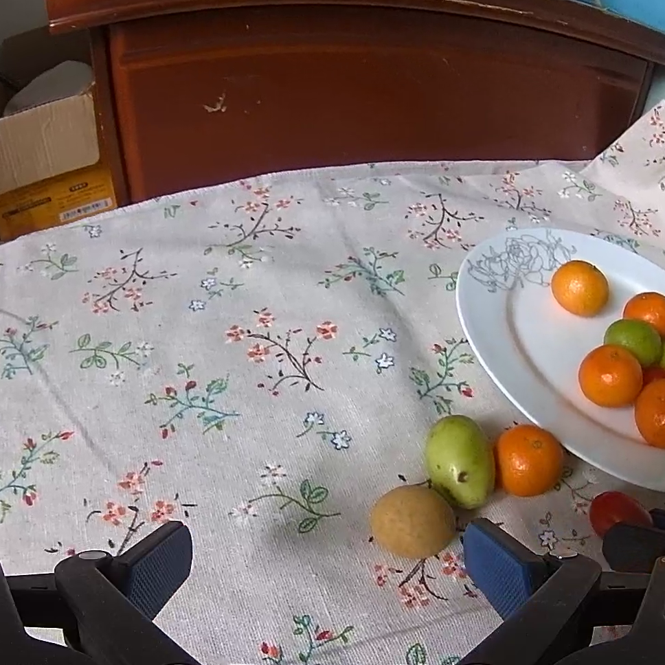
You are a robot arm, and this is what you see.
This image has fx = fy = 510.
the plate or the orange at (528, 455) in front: orange
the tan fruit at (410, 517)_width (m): 0.030
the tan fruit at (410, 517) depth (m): 0.170
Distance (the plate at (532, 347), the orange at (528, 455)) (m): 0.084
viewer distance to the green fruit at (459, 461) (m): 0.185
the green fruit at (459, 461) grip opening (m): 0.026
